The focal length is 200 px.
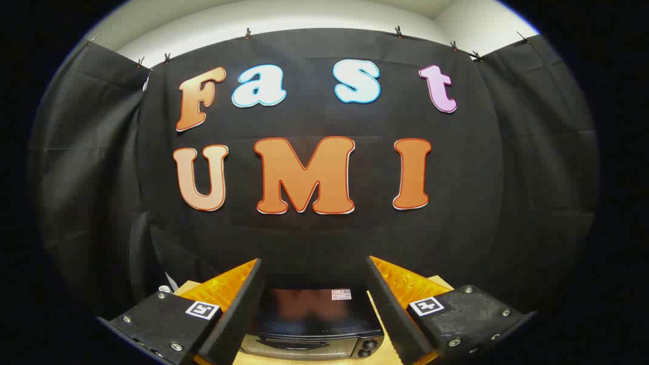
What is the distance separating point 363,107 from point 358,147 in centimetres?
18.2

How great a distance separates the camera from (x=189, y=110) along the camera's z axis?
67.1 centimetres

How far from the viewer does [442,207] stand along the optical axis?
71.1 centimetres

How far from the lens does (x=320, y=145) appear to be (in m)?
0.680

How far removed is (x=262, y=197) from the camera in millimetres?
690

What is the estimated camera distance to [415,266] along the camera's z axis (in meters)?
0.720

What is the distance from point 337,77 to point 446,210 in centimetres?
75.8

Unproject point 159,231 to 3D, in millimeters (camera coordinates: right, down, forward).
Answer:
(-809, 287, 698)

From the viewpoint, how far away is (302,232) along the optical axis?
69.9 centimetres

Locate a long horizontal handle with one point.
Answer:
(293, 346)

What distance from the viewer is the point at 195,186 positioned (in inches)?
27.14

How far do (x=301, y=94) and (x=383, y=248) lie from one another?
0.744m

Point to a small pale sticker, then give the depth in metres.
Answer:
(340,294), 0.449 metres

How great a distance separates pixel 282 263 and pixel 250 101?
0.743 m

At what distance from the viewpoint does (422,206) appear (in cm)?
70.7

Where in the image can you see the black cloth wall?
[99, 184]

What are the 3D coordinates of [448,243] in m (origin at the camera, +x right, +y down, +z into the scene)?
(0.559, 0.313, 0.720)
